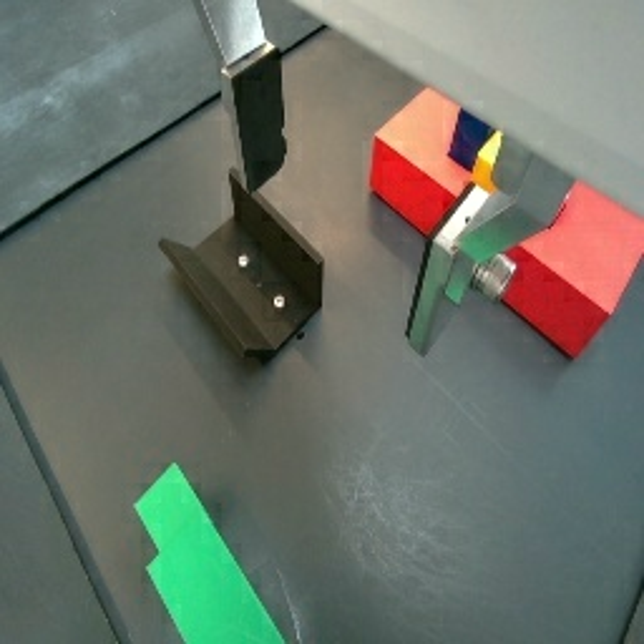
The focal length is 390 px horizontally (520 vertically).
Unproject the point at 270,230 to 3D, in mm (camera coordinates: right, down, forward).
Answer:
(-40, -62, 353)

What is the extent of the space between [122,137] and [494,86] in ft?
1.55

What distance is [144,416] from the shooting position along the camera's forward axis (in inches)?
12.38

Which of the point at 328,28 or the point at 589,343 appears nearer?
the point at 589,343

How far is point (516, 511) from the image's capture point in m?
0.28

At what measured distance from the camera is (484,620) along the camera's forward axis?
254 millimetres

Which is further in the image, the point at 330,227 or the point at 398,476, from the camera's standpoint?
the point at 330,227

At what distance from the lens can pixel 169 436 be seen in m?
0.31

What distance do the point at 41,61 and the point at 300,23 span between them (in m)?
0.32

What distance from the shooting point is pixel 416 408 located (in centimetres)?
31.8

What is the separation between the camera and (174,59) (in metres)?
0.47

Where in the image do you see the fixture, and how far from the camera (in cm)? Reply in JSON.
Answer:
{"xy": [252, 283], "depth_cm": 36.3}

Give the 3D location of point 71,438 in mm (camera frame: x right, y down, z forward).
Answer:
(-191, 69, 306)

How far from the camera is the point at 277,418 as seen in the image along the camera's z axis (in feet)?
1.03

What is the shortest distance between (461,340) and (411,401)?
0.07 m

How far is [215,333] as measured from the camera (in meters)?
0.35

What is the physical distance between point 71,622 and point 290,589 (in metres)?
0.13

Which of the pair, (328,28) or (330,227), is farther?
(328,28)
